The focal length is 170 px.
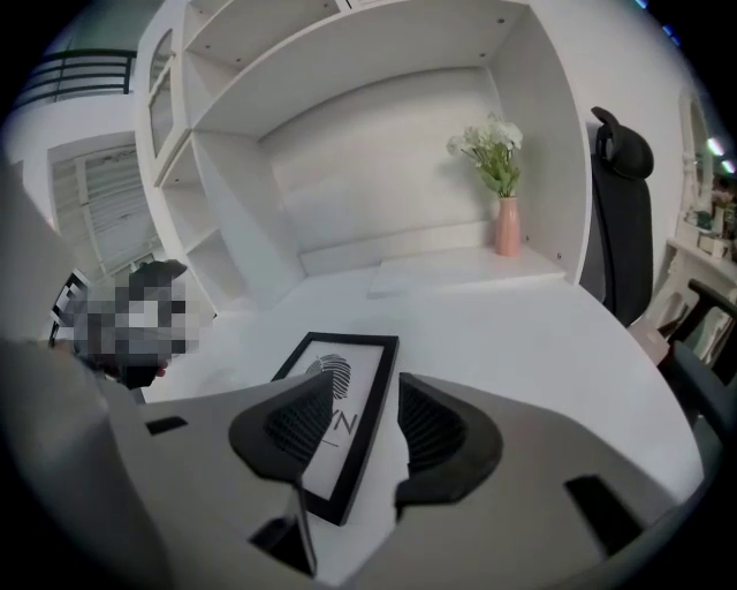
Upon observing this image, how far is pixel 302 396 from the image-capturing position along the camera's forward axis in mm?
73

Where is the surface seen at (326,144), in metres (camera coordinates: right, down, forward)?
(-0.111, -0.413, 0.401)

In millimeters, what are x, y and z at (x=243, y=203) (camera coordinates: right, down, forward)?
(-322, -231, 375)

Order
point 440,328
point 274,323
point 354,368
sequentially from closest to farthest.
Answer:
point 354,368
point 440,328
point 274,323

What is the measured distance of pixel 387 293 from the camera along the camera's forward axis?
0.340m

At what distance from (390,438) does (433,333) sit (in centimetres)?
14.2

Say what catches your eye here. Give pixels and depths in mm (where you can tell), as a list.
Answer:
- white worktop (519, 333): 176 mm
- black chair (617, 219)

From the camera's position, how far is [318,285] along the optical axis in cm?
50.5

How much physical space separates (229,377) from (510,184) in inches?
25.08

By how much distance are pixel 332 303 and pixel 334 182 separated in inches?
13.82

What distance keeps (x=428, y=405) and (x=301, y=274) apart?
585 mm

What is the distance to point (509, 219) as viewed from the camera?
295 mm

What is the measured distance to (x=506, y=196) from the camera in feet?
0.920

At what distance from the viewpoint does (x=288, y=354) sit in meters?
0.264

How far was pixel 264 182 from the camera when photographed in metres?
0.440

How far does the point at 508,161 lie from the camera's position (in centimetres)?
22.5

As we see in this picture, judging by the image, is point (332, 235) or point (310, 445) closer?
point (310, 445)

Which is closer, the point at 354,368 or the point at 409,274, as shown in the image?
the point at 354,368
